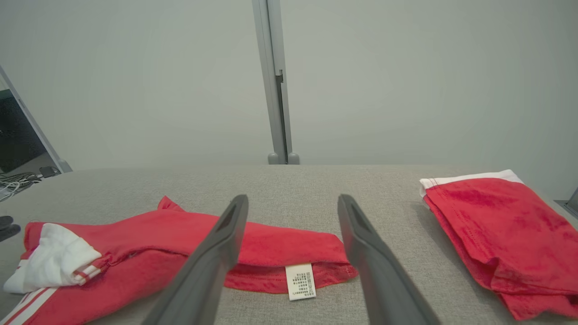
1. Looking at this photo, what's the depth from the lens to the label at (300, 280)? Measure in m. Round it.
0.21 metres.
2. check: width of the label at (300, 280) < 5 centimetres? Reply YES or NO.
YES.
